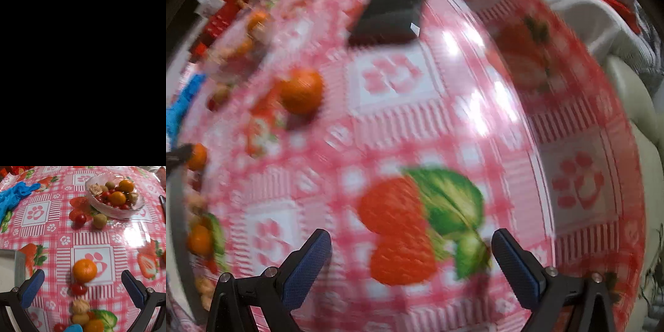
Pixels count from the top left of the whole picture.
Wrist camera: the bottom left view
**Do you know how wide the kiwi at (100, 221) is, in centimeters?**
about 2.8cm

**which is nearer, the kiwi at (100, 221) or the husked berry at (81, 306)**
the husked berry

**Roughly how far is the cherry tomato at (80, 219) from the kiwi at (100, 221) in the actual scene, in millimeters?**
about 37mm

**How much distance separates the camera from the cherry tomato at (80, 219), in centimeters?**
about 16.6cm

